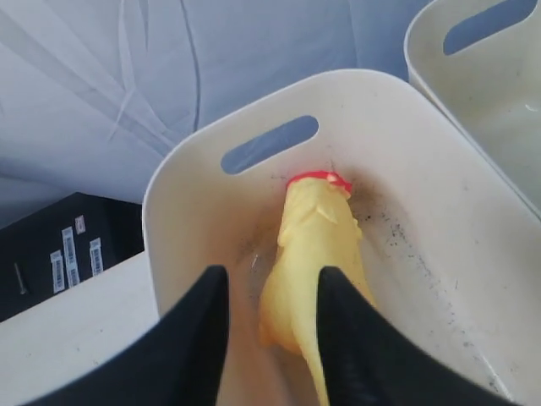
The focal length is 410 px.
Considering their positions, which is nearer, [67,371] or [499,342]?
[499,342]

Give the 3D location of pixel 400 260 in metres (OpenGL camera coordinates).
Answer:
(0.106, -0.062, -0.339)

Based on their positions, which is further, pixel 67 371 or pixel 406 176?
pixel 67 371

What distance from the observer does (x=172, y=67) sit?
1.421ft

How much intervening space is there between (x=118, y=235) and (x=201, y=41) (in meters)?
0.403

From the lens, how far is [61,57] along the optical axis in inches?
15.38

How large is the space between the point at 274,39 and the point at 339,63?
0.324 feet

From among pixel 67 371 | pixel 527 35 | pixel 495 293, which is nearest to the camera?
pixel 495 293

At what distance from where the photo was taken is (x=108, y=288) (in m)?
0.401

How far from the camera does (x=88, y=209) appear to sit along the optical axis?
729 millimetres

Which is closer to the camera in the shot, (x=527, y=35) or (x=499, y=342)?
(x=499, y=342)

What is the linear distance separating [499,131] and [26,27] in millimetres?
422

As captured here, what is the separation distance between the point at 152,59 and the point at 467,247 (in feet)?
1.088

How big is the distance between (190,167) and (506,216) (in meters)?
0.185

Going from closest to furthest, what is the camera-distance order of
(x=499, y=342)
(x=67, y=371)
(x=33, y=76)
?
(x=499, y=342) → (x=67, y=371) → (x=33, y=76)

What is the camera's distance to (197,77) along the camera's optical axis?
1.484ft

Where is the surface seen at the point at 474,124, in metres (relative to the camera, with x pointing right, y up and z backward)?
(0.185, 0.053, -0.379)

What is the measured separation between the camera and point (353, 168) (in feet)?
1.115

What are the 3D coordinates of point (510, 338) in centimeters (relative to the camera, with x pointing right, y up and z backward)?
(14.4, -9.3, -25.1)

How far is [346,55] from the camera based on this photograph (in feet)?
1.636

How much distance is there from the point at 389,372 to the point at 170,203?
214mm

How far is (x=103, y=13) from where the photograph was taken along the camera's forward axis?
1.208ft

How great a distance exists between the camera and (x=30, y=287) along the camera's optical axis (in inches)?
26.53
